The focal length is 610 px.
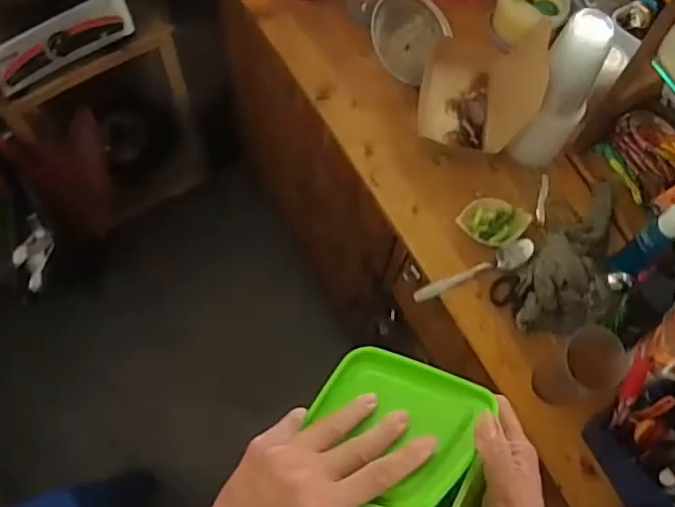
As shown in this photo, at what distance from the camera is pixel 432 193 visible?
2.739 ft

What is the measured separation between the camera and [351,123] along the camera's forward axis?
87.4 centimetres

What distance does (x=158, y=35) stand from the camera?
1.102 m

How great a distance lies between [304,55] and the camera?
2.962 ft

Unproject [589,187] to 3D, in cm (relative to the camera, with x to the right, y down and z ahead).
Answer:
(36.4, -9.9, 83.3)

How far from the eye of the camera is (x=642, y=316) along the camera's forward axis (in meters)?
0.667

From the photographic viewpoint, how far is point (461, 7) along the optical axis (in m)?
0.967

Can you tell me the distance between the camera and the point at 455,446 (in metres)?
0.371

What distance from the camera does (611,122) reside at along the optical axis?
30.51 inches

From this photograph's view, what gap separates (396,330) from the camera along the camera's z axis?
3.262 ft
